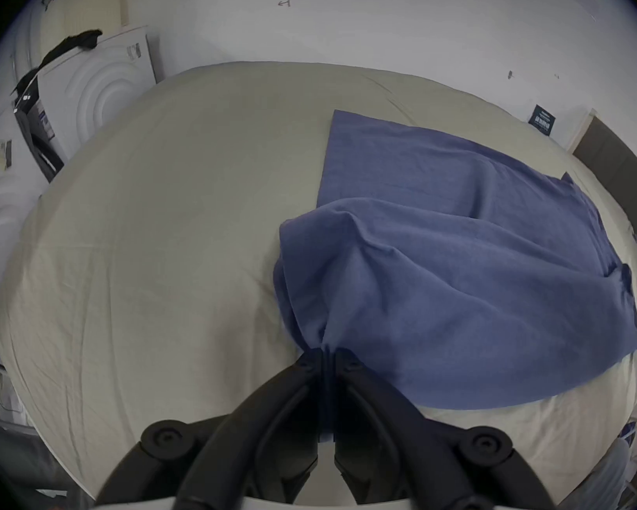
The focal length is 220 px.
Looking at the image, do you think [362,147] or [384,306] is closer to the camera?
[384,306]

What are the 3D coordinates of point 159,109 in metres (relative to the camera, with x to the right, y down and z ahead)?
(-0.371, -0.335, 0.354)

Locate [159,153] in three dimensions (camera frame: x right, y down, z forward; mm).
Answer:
(-224, -142, 240)

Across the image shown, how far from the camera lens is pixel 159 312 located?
13.1 centimetres

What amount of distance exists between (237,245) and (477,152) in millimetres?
330

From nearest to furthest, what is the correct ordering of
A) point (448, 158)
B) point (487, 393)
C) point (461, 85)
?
point (487, 393), point (448, 158), point (461, 85)

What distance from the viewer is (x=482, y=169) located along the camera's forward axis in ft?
0.731

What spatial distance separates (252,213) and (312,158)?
9.3 centimetres

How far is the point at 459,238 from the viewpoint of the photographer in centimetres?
17.1

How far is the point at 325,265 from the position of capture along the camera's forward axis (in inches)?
5.94

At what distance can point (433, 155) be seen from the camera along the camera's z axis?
9.16 inches

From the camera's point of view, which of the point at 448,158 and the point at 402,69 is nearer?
the point at 448,158

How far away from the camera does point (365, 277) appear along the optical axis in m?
0.140

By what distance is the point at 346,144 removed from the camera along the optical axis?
0.235 m

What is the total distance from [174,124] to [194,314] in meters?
0.353

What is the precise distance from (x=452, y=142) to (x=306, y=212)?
0.788 ft

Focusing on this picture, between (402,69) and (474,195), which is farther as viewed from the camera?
(402,69)

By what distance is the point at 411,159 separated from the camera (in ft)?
0.741

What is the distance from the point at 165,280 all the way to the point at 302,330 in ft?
0.371

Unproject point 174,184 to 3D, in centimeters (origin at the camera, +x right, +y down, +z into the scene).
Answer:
(-15.6, -7.7, 20.1)

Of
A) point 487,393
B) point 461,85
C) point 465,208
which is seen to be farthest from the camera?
point 461,85

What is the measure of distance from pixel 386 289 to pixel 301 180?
127mm

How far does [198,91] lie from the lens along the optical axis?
0.400m
